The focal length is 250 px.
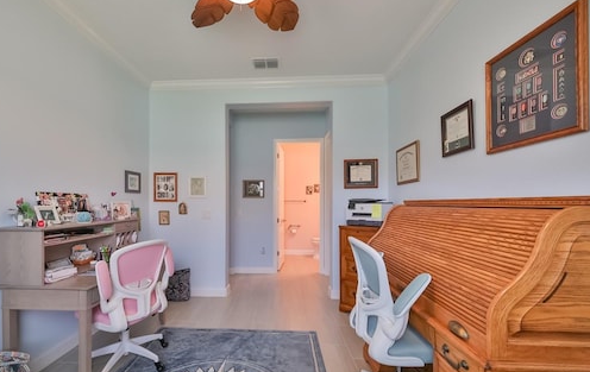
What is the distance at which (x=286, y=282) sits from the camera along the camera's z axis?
148 inches

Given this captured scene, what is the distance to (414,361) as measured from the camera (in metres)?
1.23

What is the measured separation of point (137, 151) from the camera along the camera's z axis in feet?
9.31

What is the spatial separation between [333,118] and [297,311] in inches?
93.4

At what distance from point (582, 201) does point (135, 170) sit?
11.3 ft

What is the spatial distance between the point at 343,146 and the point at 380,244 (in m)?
1.60

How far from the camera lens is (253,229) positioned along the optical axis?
4.33 meters

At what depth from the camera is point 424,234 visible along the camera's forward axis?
1.65 m

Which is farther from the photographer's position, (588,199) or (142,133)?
(142,133)

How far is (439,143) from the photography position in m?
2.25

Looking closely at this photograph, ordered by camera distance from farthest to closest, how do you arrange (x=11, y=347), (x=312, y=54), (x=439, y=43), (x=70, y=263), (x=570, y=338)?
(x=312, y=54) > (x=439, y=43) > (x=70, y=263) > (x=11, y=347) > (x=570, y=338)

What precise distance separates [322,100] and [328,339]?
8.82 feet

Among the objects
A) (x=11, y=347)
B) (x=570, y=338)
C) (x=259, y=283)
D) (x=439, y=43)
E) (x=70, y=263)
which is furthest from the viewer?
(x=259, y=283)

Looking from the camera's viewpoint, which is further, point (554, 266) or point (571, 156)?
point (571, 156)

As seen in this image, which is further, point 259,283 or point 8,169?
point 259,283

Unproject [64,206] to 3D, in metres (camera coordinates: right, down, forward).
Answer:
(-1.81, 0.16, 1.72)

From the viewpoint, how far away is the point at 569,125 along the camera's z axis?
4.15 feet

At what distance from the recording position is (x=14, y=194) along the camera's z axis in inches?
56.9

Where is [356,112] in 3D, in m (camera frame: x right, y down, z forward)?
(0.72, -0.89, 3.30)

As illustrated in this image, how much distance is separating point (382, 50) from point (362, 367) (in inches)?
114

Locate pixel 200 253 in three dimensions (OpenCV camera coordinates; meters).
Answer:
(-1.28, 0.91, 3.07)

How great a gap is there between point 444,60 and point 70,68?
10.1 feet

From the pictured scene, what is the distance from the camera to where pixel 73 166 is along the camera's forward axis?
1.91 m
